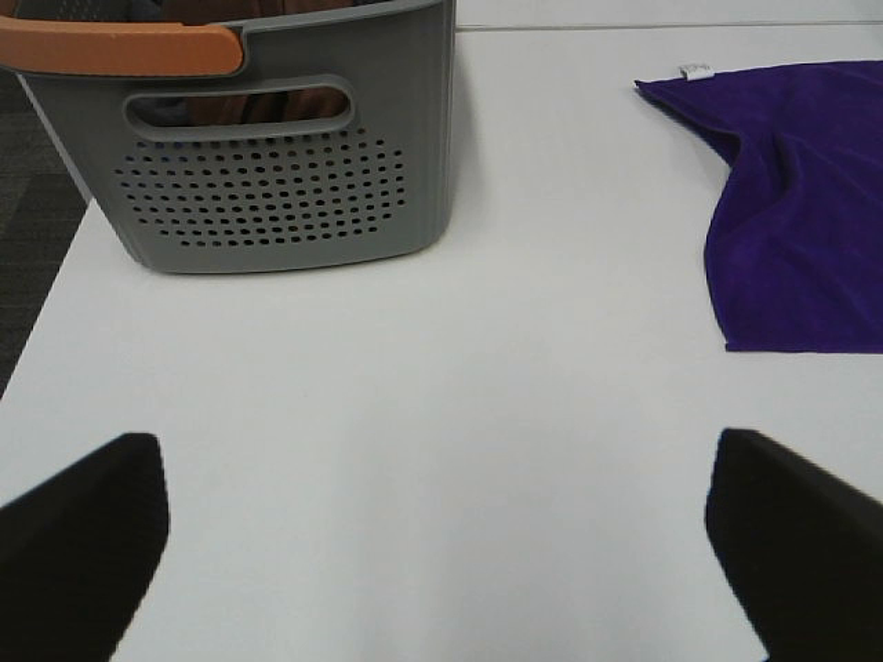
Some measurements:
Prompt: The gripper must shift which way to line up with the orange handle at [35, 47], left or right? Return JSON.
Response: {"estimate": "left"}

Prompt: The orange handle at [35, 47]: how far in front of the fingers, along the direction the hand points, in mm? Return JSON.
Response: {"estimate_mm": 256}

